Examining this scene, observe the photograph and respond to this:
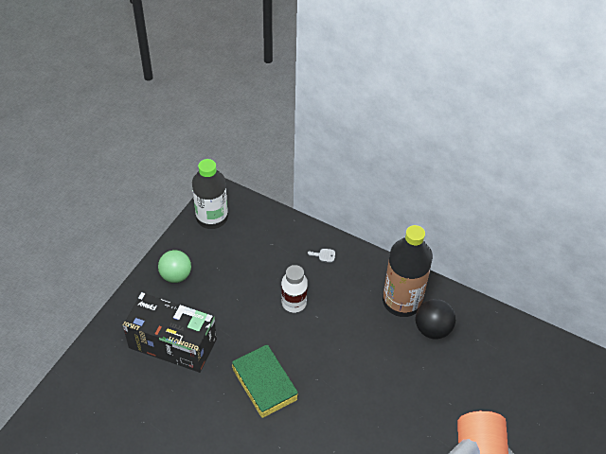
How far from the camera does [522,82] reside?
5.441ft

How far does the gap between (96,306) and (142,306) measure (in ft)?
2.876

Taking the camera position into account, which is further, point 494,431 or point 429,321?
point 429,321

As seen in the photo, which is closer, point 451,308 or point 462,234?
point 451,308

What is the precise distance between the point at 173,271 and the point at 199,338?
6.30 inches

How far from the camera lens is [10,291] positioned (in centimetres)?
232.0

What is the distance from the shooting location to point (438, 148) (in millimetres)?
1892

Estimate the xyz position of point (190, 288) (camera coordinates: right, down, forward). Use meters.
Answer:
(-0.196, 0.108, 1.577)

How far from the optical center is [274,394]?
56.19 inches

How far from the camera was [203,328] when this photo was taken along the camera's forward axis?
4.732 ft

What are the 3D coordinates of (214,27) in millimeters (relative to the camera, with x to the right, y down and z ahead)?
(-290, -653, 2963)

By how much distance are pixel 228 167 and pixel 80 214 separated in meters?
0.433

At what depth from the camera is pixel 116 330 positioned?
4.996ft

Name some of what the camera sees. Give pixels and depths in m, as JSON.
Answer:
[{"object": "box", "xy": [170, 332], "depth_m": 1.437}, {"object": "ball", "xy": [174, 266], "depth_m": 1.543}]

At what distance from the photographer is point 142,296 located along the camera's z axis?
1477 mm

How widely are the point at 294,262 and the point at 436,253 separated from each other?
2.057 ft

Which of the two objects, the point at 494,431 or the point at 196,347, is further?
the point at 196,347

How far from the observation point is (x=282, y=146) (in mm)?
2649
